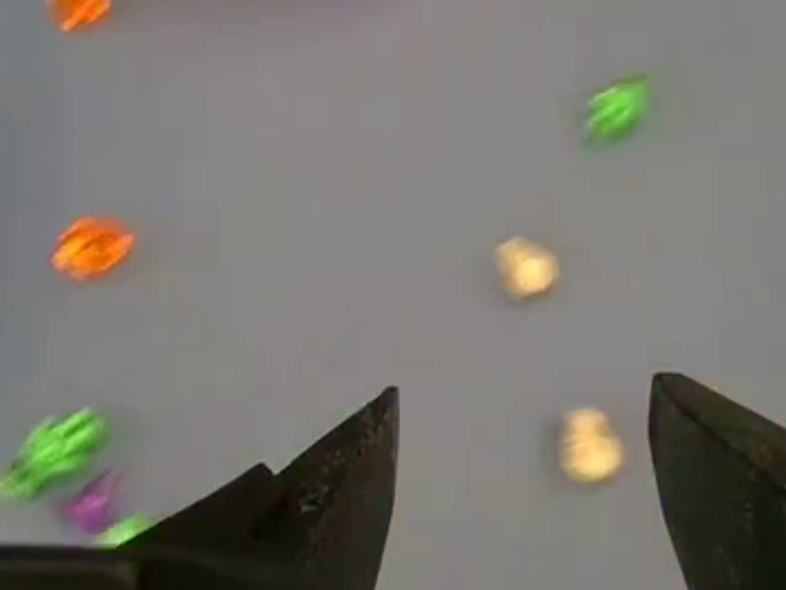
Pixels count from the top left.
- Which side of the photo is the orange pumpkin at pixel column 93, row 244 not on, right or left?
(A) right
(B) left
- A
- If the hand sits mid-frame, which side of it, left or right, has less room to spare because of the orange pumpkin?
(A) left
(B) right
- A
